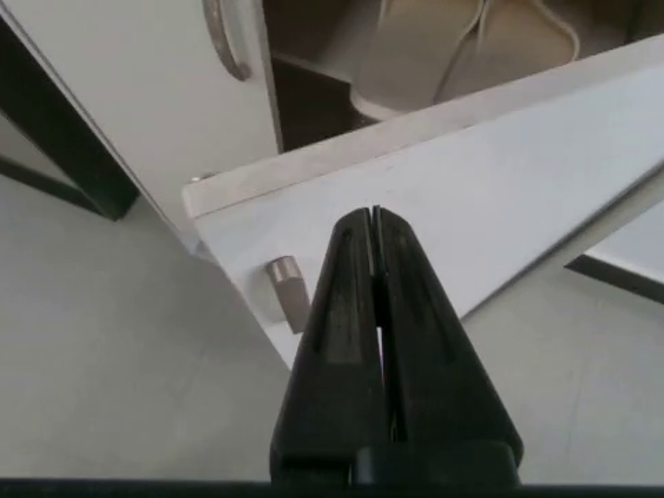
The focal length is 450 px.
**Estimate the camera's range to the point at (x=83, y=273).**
~104.7 centimeters

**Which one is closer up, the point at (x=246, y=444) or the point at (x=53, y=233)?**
the point at (x=246, y=444)

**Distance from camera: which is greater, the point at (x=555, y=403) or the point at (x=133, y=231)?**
the point at (x=133, y=231)

